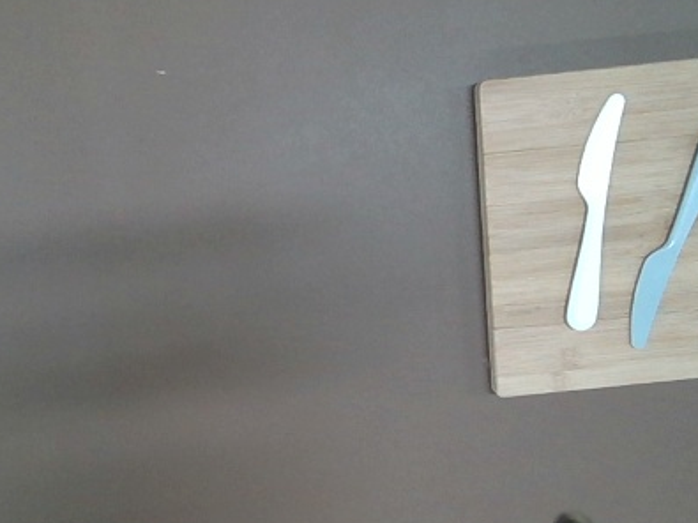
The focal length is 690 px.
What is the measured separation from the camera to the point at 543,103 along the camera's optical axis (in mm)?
508

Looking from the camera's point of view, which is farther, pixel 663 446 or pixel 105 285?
pixel 663 446

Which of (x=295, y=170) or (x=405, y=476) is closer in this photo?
(x=295, y=170)

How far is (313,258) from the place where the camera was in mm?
522

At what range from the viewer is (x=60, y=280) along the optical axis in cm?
50.9

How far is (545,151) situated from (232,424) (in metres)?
0.32

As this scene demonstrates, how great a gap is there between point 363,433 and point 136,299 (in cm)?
20.6

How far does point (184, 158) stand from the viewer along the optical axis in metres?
0.51

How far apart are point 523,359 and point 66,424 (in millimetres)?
362

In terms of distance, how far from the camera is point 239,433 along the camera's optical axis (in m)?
0.53

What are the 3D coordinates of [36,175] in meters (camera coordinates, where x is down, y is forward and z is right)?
(-0.064, 0.499, -0.234)

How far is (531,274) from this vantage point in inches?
20.57

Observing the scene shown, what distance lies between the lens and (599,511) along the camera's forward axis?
0.56 metres

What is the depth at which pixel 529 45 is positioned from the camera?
516 millimetres

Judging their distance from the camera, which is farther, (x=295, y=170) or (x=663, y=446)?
(x=663, y=446)

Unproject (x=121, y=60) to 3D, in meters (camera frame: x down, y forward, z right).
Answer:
(-0.147, 0.495, -0.167)

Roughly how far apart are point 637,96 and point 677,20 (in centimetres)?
6.6

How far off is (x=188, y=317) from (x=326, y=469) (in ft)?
0.54

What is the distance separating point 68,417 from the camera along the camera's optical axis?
522 millimetres

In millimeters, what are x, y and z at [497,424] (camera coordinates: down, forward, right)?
(130, 548, 118)

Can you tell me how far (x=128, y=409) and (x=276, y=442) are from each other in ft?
0.40
